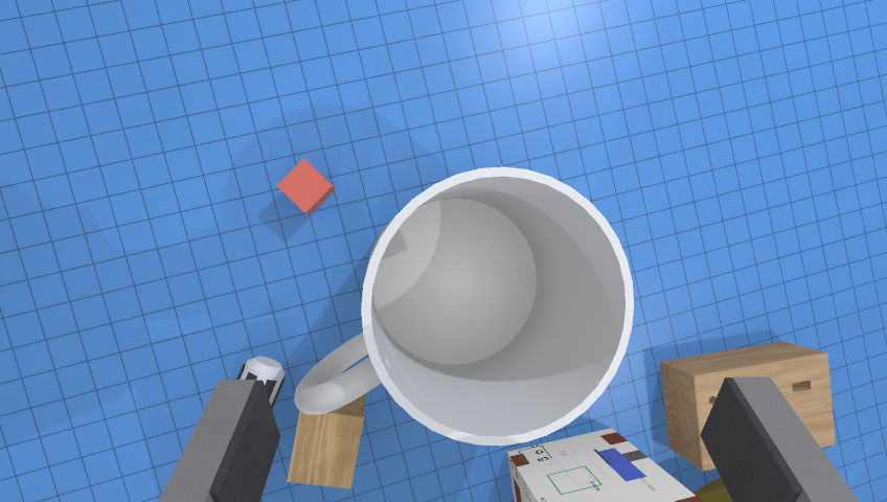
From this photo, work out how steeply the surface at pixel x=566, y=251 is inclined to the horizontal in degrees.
90
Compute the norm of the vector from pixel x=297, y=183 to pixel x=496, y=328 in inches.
4.7
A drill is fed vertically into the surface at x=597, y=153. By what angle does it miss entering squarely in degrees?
0
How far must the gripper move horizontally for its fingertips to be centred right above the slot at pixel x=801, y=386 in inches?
7.5
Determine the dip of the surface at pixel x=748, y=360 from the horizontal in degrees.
90
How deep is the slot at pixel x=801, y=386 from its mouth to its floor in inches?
0.2
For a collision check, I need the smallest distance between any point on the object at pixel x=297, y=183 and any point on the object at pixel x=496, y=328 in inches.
1.2
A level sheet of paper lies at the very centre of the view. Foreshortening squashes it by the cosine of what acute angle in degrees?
8
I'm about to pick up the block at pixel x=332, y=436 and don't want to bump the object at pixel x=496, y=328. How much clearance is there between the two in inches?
0.4
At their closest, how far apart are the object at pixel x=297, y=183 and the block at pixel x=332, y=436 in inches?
3.3
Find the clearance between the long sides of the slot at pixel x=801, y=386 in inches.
0.2
